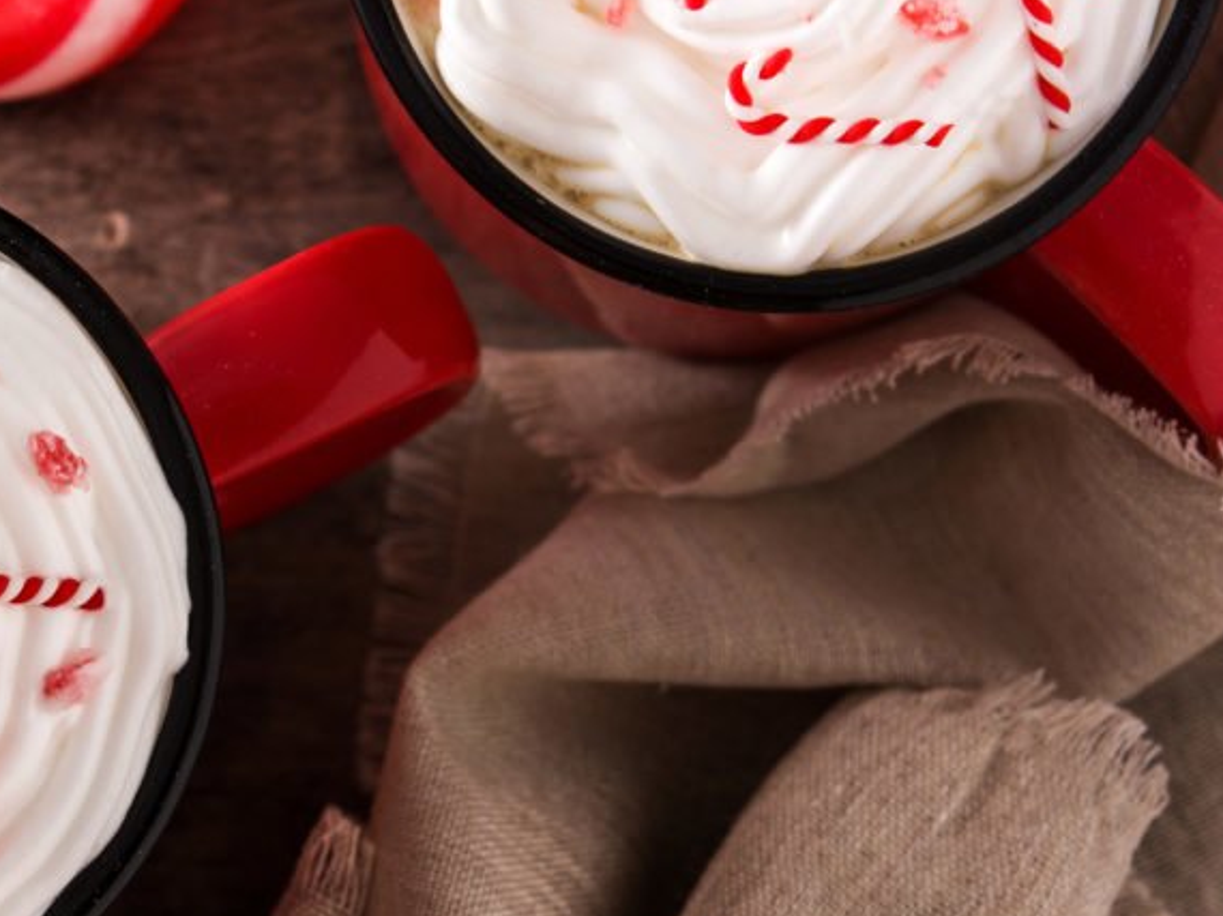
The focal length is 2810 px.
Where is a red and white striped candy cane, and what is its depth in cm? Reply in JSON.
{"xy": [818, 125], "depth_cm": 26.4}
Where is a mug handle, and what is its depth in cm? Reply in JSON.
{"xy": [1174, 301], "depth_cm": 27.4}
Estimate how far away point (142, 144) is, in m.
0.34
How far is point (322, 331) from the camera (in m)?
0.28
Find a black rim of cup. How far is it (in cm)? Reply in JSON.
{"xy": [65, 904], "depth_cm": 26.3}
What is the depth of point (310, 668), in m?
0.33
